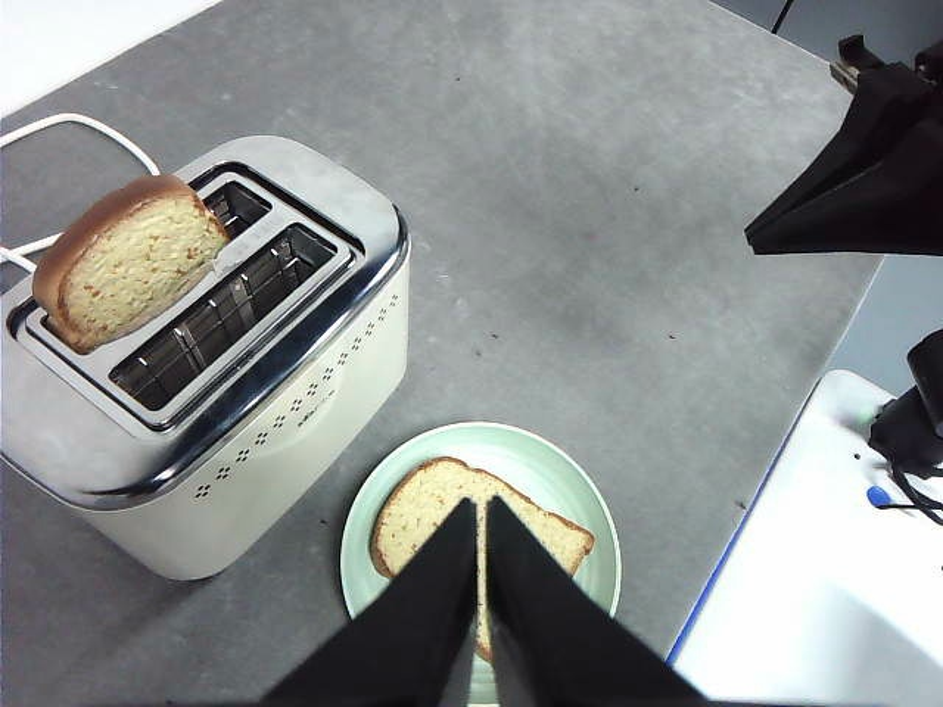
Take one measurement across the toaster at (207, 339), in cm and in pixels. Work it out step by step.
Physical size ≈ 24.9 cm
Edge pixels: (51, 496), (365, 182)
Apparent size = √((365 − 51)² + (496 − 182)²) = 444 px
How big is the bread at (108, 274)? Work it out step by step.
Physical size ≈ 10.5 cm
Edge pixels: (50, 326), (198, 196)
Apparent size = √((198 − 50)² + (326 − 196)²) = 197 px
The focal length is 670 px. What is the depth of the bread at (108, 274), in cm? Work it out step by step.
Depth = focal length × physical size ÷ apparent size = 670 × 10.5 ÷ 197 = 35.7 cm
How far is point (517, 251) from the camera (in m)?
0.666
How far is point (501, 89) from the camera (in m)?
0.793
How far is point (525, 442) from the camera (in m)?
0.550
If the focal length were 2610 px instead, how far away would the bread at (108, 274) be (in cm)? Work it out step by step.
Depth = focal length × physical size ÷ apparent size = 2610 × 10.5 ÷ 197 = 139.1 cm
